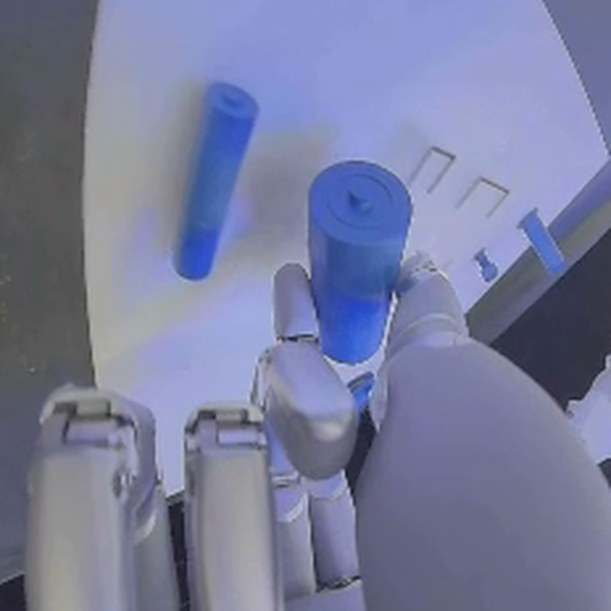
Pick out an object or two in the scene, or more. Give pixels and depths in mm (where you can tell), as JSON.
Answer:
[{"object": "thin blue peg", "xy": [217, 177], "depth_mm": 93}, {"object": "cylinder", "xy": [356, 243]}]

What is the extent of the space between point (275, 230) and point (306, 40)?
0.063 m

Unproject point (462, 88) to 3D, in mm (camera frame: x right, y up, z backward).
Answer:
(60, 74, -128)

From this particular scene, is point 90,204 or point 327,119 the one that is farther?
point 327,119

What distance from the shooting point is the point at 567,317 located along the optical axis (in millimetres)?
617

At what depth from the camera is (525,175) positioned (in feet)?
0.665

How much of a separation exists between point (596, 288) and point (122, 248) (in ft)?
2.609

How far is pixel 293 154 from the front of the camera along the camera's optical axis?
120mm

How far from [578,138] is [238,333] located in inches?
10.02

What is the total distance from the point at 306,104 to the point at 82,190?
69mm

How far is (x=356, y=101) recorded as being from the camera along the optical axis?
11.5 centimetres

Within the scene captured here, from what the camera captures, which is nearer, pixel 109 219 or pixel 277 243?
pixel 109 219

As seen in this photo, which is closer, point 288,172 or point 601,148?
point 288,172

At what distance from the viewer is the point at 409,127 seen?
5.23 inches

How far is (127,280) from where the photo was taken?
12.1 cm

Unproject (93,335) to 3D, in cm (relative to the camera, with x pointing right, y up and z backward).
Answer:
(-8.4, -0.7, -12.9)

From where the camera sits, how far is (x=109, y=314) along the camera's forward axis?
12.7 centimetres

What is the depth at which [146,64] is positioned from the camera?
0.077 m
